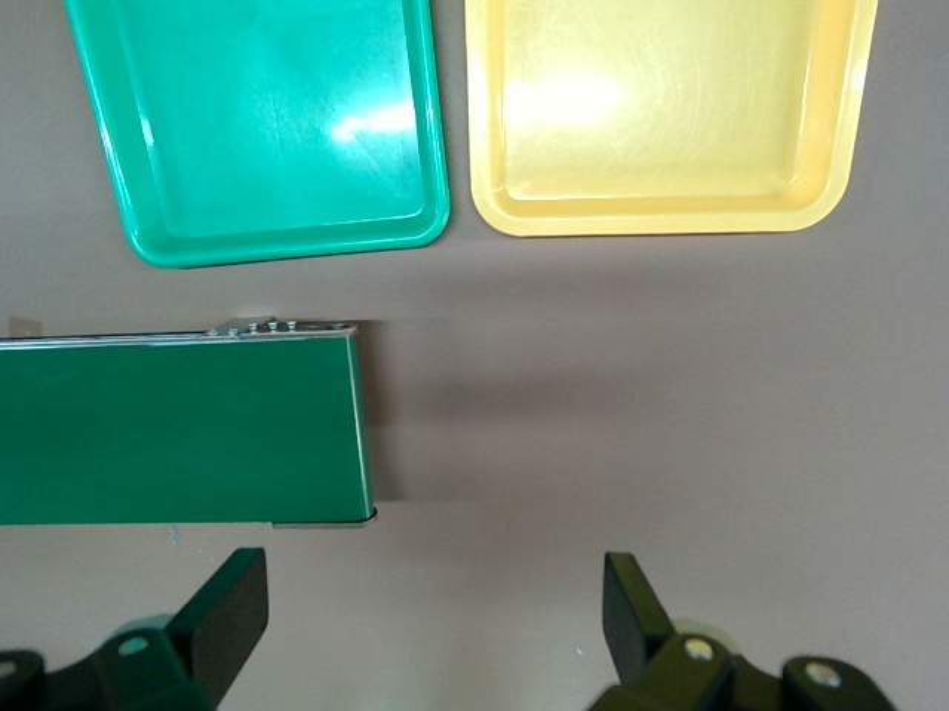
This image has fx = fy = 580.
Should the gripper translate right or left in the image frame to decrease separation from the green tray at (272,126)?
Answer:
left
For horizontal centring in the photo, must the yellow tray at (630,117) travel left or right?
Answer:
left
Quick question: up or down in the image to get the gripper away from the green tray at (272,126)?
Answer:
down
Is 220 mm of forward travel too little to carry the fingertips to the point where they line up with the yellow tray at (630,117)? Yes or no?
Answer:
yes
